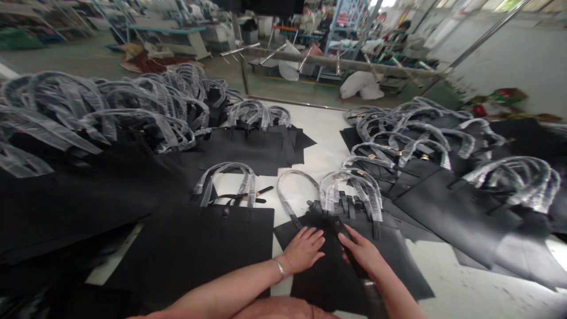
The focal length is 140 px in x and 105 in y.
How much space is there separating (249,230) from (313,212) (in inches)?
8.98

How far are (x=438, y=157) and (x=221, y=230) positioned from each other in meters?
0.894

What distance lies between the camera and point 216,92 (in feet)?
2.711

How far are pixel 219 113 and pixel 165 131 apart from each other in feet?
1.257

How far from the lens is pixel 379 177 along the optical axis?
0.594 m

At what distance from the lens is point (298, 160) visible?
0.660 meters

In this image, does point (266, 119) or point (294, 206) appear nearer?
point (294, 206)

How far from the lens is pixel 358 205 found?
0.515m

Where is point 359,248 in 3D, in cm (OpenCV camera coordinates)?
(16.8, 26.0, 31.1)

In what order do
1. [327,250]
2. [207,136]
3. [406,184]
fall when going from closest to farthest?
1. [327,250]
2. [406,184]
3. [207,136]

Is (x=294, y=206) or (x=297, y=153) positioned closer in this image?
(x=294, y=206)

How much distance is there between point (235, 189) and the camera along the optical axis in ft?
1.761

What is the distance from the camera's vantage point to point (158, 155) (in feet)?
1.683

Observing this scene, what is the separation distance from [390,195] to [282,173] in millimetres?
446

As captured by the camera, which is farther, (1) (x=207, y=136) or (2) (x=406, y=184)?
(1) (x=207, y=136)

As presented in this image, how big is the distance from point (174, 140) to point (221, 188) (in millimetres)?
292

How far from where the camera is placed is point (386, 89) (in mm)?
2905

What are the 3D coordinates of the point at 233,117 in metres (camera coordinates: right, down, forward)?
(-0.255, -0.295, 0.699)

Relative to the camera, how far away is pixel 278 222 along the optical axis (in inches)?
18.91

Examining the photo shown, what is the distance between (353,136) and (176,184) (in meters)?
0.909

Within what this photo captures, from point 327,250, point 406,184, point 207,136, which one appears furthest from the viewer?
point 207,136

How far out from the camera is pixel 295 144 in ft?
2.322

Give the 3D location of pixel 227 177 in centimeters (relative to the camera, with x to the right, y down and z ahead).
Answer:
(-24.2, 9.1, 59.0)
